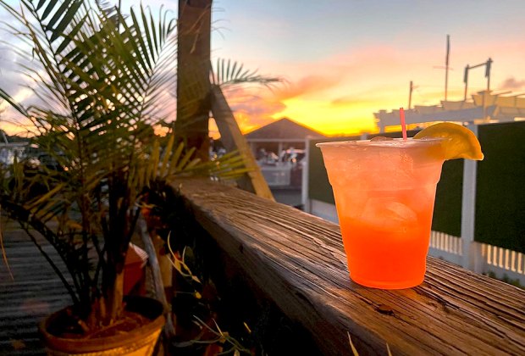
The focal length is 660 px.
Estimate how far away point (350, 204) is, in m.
0.497
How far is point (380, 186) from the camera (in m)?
0.477
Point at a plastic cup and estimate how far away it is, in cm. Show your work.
Pixel: (384, 207)
Edge pixels: (379, 141), (389, 288)
Size in pixels = sqrt((389 - 379)^2 + (288 - 141)^2) = 147 px
Physical size: about 10.8 cm
Distance from the camera = focal length * physical size / size in pixels = 660 * 10.8 / 147 = 48.5 cm
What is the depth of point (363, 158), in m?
0.473
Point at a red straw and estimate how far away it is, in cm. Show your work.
Pixel: (403, 122)
Edge pixels: (400, 108), (405, 139)
Size in pixels = sqrt((405 - 400)^2 + (139 - 108)^2) = 31 px
Physical size: about 2.4 cm
Distance from the camera = focal length * physical size / size in pixels = 660 * 2.4 / 31 = 51.1 cm
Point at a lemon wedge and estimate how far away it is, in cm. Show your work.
Pixel: (454, 141)
Edge pixels: (424, 128), (483, 154)
Size in pixels = sqrt((483 - 424)^2 + (154 - 128)^2) = 64 px
Physical size: about 4.6 cm
Distance from the camera = focal length * physical size / size in pixels = 660 * 4.6 / 64 = 47.4 cm
